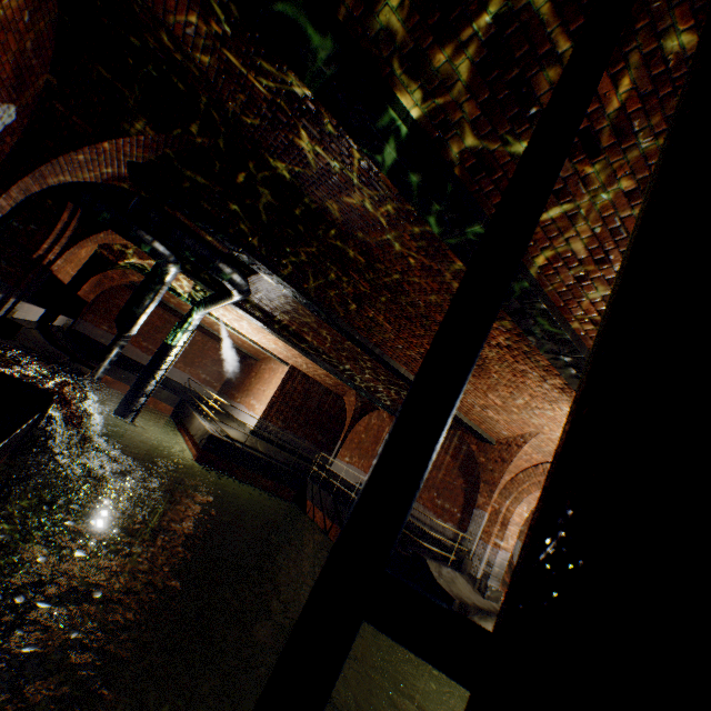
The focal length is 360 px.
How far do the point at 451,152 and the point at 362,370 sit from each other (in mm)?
10402

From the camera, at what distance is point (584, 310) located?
4234mm

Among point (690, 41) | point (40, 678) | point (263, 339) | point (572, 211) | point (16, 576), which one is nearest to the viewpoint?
point (690, 41)

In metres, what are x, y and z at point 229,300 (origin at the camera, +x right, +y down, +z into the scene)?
(-3.73, -1.63, 10.52)

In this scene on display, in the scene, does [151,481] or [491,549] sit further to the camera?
[151,481]

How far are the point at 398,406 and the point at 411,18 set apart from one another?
44.7 ft

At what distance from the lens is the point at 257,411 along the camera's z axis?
1825 cm

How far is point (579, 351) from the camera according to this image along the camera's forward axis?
468 cm

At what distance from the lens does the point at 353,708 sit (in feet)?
30.9

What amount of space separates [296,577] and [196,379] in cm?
1618

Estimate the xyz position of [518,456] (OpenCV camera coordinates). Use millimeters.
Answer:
(5154, 3184, 11258)

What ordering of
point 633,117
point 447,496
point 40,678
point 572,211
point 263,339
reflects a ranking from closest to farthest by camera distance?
point 633,117 → point 572,211 → point 40,678 → point 447,496 → point 263,339

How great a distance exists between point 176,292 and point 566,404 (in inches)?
596

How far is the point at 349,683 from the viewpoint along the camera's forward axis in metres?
9.85

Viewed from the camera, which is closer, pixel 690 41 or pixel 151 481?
pixel 690 41

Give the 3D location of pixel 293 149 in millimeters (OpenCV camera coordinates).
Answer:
(-787, -2629, 4535)

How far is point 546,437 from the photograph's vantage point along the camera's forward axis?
1005 cm

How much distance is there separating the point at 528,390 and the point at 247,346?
56.5ft

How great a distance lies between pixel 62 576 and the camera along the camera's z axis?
408 inches

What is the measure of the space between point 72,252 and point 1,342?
294 cm

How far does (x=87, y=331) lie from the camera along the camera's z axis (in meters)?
21.8

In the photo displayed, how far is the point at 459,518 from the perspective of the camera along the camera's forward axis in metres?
12.6
